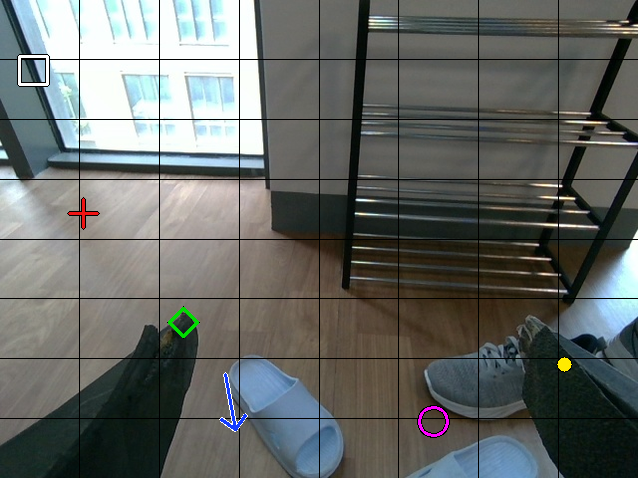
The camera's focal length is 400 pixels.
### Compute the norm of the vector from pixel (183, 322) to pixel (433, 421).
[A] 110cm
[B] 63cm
[B]

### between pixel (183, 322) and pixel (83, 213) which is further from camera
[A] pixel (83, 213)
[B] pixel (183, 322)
[A]

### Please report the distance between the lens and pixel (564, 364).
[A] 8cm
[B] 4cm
[A]

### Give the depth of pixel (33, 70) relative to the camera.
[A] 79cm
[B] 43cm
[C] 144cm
[C]

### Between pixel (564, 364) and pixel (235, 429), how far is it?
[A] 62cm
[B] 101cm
[A]

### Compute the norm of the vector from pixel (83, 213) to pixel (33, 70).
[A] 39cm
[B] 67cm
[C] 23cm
[B]

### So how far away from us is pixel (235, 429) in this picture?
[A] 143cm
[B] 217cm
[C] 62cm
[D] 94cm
[C]

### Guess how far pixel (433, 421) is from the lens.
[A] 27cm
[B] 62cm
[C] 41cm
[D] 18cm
[B]

